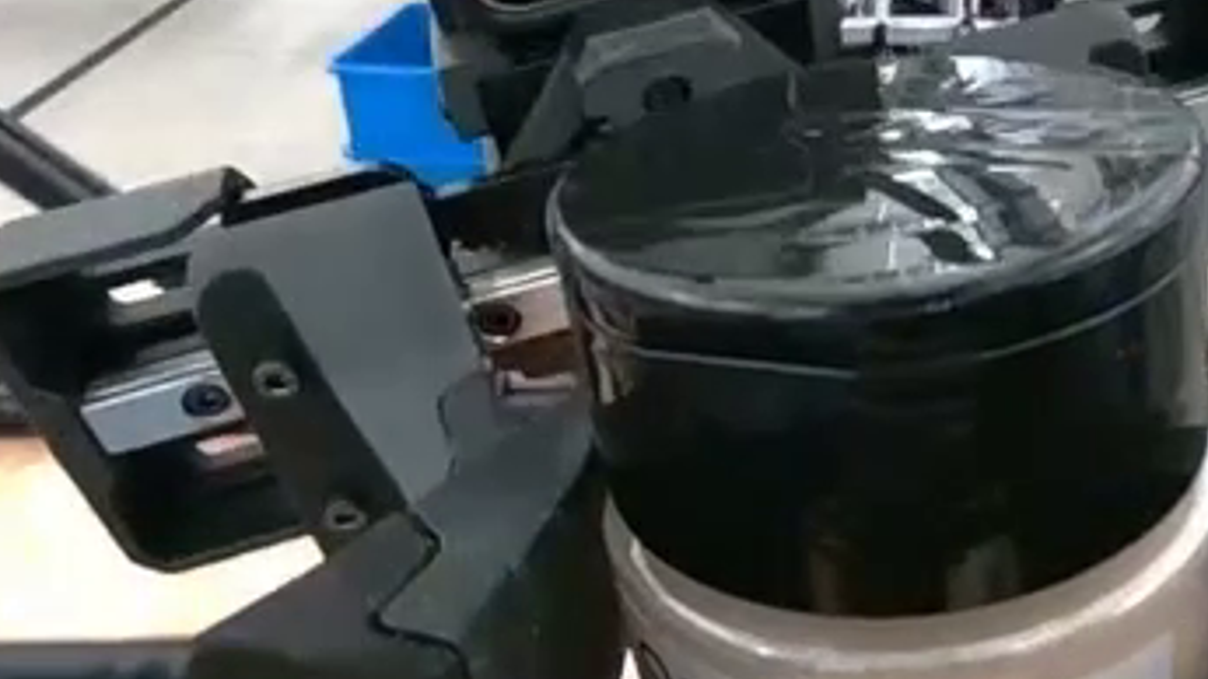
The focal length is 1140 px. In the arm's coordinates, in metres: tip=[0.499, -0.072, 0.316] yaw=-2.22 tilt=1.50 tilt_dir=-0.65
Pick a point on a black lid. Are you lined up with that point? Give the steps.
Black lid: at (880, 211)
Where the gripper would land if lowered straight down: (867, 412)
Offset right in the picture: about -0.002 m
Offset up in the picture: about -0.025 m (as if seen from straight overhead; perspective puts the point's pixel above the landing spot)
Picture right, in the arm's axes = (cos(yaw), sin(yaw)) = (cos(-2.22), sin(-2.22)) = (-0.605, -0.797)
Picture up, in the arm's axes = (-sin(yaw), cos(yaw)) = (0.797, -0.605)
Move = offset right * picture right + offset up * picture up = -0.002 * (-0.605, -0.797) + (-0.025) * (0.797, -0.605) = (-0.019, 0.017) m
Goal = tip + move = (0.499, -0.072) + (-0.019, 0.017) = (0.480, -0.055) m
Distance to move = sqrt((-0.019)^2 + 0.017^2) = 0.025 m
Lined up (within 0.02 m)? 0.025 >= 0.02, so no
